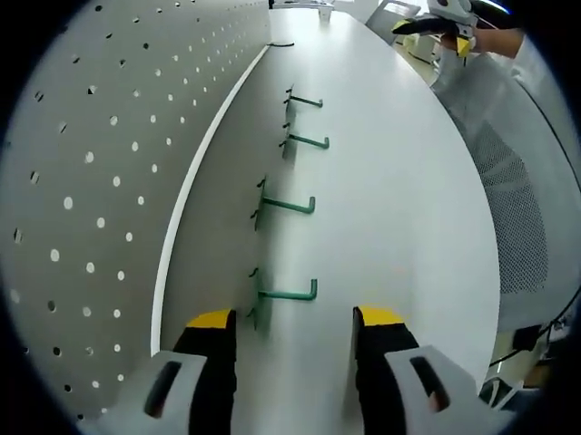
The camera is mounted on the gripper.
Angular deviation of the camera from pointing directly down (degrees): 22
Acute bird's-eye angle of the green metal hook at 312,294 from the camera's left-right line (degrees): 1
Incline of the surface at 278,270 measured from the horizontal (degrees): 0
